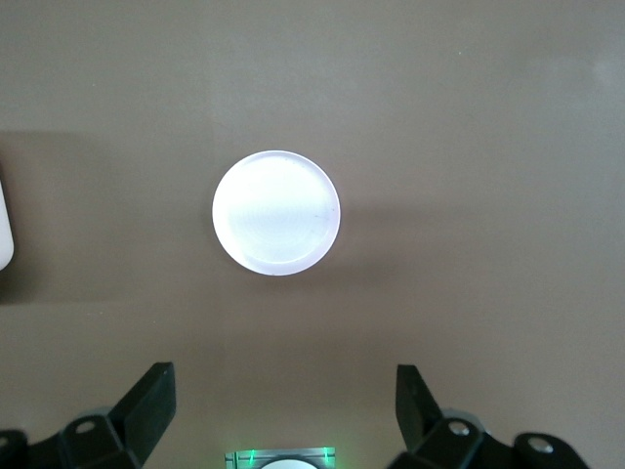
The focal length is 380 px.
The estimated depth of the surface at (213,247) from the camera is 58 cm.
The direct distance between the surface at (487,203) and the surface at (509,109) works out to 14 cm.
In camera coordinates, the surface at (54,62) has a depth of 51 cm.
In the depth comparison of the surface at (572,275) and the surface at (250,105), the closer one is the surface at (250,105).
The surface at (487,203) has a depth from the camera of 58 cm.
